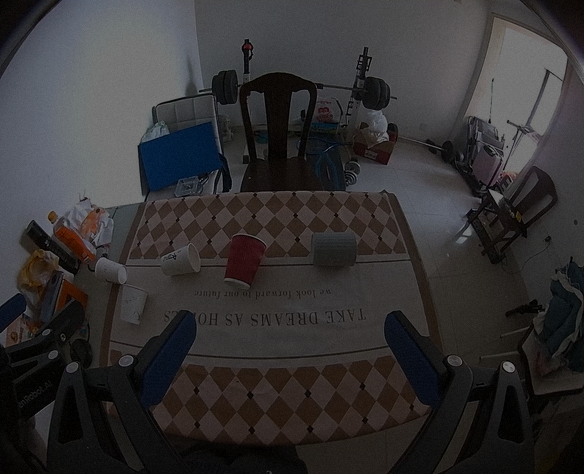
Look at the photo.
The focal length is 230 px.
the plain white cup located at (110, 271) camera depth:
18 inches
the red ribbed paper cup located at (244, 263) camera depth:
19 inches
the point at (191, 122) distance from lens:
43 inches
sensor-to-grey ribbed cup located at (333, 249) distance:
20 inches
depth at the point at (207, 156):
44 inches
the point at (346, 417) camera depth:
14 inches
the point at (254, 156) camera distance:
51 inches
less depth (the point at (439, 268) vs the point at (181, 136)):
the point at (181, 136)
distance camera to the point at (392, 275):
22 inches
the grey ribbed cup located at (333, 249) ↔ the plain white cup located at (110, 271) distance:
23 inches
